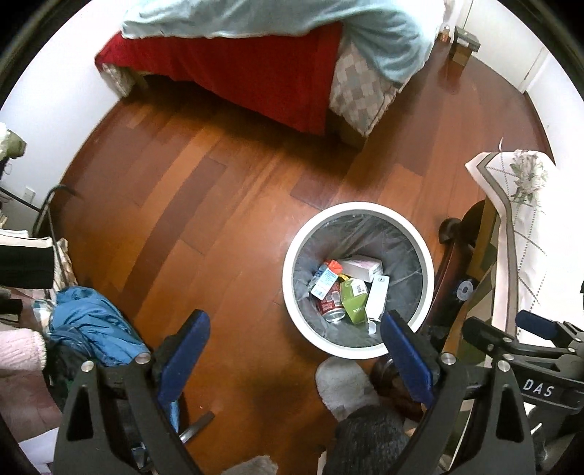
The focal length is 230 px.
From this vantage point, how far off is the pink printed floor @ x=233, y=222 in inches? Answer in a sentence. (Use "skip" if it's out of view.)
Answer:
skip
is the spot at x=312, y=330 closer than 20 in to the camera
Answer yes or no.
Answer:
yes
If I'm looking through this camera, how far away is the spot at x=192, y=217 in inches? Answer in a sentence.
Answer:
The distance between the lens and the spot at x=192, y=217 is 26.7 in.
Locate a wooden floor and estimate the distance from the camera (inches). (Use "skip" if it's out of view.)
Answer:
x=204, y=204, 27.1 in
